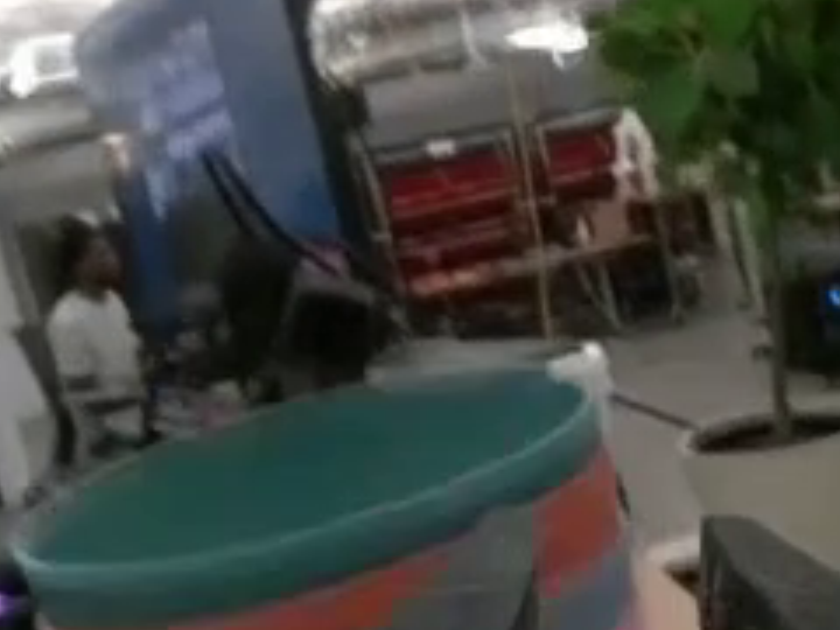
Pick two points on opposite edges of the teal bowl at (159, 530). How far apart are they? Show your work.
Real size ≈ 13.8 cm
Edges: (31, 584), (590, 403)
Size in pixels = √((590 - 31)² + (584 - 403)²) = 588 px
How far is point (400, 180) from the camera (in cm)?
550.4
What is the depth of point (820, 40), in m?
0.67
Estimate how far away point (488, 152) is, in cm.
553.8
